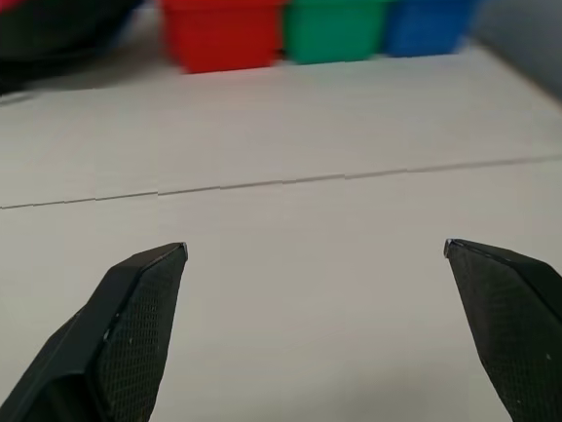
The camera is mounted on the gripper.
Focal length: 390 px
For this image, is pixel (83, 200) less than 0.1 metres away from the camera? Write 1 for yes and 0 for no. 0
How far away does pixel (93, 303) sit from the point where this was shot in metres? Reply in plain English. Roughly 0.066 metres from the viewpoint.
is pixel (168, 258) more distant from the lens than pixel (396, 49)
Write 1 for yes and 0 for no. 0
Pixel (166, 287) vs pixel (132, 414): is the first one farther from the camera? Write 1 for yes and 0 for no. 1
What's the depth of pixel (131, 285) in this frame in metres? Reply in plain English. It's roughly 0.070 metres from the lens.
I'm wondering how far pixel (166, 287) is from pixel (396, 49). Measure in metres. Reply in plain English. The distance is about 0.455 metres.
